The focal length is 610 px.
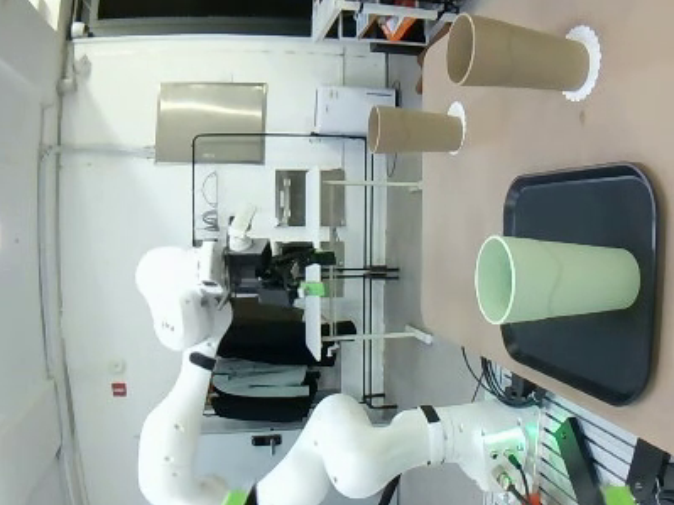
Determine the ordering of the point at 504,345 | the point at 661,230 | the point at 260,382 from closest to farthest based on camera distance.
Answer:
the point at 661,230 < the point at 504,345 < the point at 260,382

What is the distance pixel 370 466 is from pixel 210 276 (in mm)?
422

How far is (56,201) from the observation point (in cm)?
425.2

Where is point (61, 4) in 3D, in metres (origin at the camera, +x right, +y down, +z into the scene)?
(-2.057, -1.881, 3.933)

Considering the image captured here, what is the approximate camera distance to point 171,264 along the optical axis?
0.923 meters

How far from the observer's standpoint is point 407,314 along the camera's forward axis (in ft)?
13.175

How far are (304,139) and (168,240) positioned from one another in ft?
4.113

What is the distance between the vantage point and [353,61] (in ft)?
14.725

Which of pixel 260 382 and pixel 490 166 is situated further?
pixel 260 382

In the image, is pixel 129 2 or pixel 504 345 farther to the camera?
pixel 129 2

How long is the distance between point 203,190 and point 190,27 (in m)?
1.275

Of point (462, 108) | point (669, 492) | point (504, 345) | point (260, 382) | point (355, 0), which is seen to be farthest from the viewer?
point (260, 382)

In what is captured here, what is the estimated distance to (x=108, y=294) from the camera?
14.234 ft

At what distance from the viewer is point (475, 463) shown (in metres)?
1.075

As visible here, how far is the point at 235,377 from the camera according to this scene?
418.5 cm

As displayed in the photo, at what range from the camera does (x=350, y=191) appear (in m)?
4.420

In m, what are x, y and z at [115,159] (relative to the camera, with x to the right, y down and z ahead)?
(-1.659, -0.720, 4.309)

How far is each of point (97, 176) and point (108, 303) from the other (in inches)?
37.48

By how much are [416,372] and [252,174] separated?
1.854 metres

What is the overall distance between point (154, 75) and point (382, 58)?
173.2cm

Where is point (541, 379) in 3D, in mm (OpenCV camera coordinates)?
(281, 172, 785)

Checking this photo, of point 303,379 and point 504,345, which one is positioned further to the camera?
point 303,379

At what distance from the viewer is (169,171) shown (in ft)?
14.303
